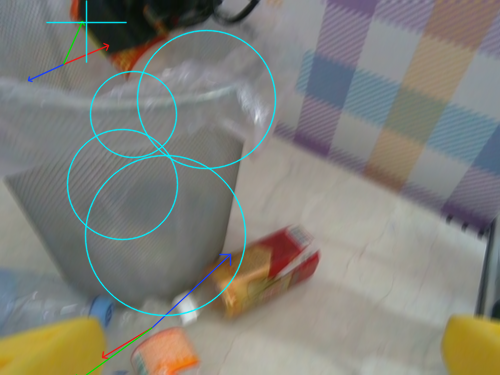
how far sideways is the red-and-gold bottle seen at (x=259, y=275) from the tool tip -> Left 13 mm
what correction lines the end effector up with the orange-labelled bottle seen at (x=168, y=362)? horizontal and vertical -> Left 93 mm and down 188 mm
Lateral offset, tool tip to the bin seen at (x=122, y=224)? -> Left 131 mm
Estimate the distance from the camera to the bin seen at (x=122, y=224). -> 295 mm
